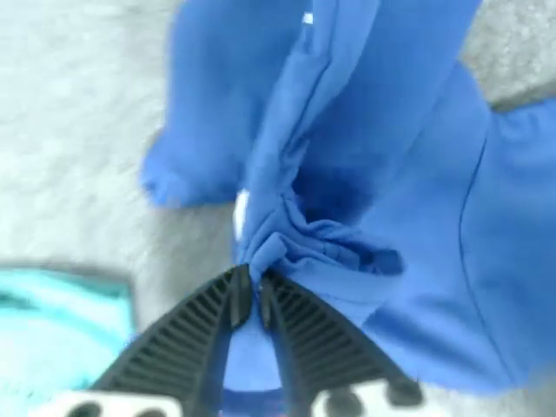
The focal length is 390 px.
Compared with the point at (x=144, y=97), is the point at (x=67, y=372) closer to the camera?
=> no
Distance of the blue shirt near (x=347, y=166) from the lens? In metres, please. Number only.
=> 0.175
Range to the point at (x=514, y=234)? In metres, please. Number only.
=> 0.176
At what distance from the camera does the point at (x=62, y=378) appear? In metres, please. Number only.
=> 0.261
